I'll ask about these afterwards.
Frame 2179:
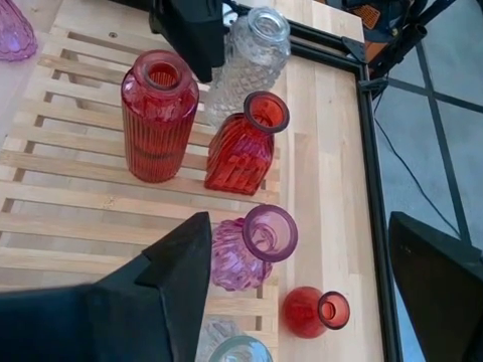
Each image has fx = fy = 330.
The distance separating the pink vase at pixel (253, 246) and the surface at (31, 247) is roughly 18.9 cm.
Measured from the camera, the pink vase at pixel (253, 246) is 20.1 cm away.
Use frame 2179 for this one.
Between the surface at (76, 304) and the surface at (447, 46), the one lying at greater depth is the surface at (447, 46).
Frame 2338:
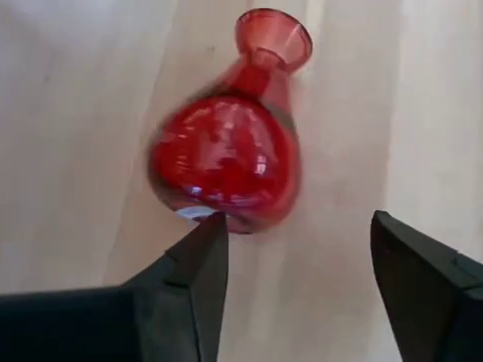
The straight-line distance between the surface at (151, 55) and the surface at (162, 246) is 12.4 cm.
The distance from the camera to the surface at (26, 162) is 21.6 cm.
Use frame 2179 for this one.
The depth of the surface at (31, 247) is 27.4 cm.
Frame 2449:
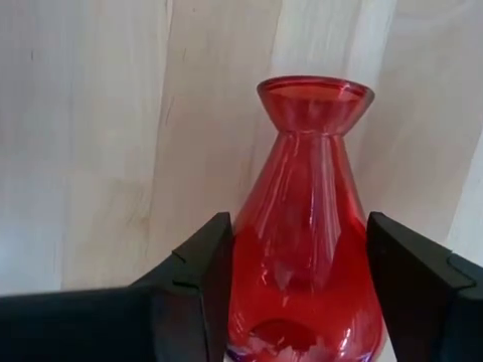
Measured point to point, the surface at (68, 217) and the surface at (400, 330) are 15.6 cm apart.
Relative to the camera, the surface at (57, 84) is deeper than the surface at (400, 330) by 7.2 cm.
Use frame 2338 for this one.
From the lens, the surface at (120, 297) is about 4.2 cm away.
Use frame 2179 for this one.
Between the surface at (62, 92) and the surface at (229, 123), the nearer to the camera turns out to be the surface at (229, 123).
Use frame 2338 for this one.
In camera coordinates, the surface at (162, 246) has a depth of 18.6 cm.
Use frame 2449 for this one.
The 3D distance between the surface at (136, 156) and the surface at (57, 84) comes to 4.8 cm.
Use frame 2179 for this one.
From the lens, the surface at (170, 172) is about 30.9 cm away.
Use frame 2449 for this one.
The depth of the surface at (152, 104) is 14.5 cm.
